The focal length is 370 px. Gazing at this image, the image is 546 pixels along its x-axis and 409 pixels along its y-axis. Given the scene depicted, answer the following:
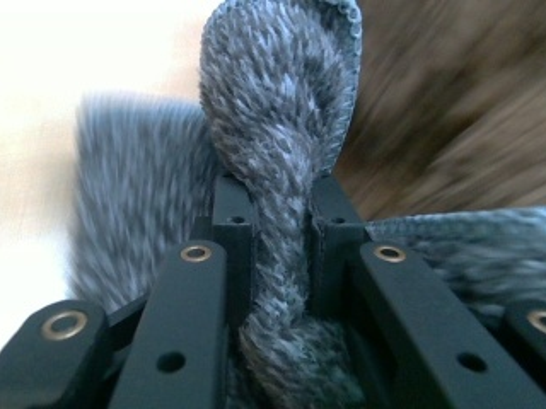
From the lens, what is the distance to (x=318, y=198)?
0.096 meters

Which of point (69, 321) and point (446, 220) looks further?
point (446, 220)

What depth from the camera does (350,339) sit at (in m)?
0.082

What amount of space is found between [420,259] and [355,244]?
0.047 feet

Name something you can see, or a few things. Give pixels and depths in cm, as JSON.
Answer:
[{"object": "grey cloth", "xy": [280, 94], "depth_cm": 9.9}]

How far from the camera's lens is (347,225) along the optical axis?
85 millimetres

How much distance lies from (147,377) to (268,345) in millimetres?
41

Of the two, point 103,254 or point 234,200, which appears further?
point 103,254

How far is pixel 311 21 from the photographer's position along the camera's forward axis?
0.340 ft

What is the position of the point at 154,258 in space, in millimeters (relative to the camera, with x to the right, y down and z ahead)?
(-39, 18, 120)

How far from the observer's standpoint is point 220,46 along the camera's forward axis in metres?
0.099

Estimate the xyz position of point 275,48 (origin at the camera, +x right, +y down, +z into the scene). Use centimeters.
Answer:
(0.1, -4.2, 9.9)

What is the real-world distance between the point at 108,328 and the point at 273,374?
0.040 meters

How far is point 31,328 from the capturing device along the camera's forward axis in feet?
0.187

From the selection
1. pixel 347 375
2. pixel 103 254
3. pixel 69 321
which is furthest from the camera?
pixel 103 254

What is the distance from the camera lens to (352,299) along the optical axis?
85 mm

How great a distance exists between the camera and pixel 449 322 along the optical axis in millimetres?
60

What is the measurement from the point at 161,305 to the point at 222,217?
29 mm
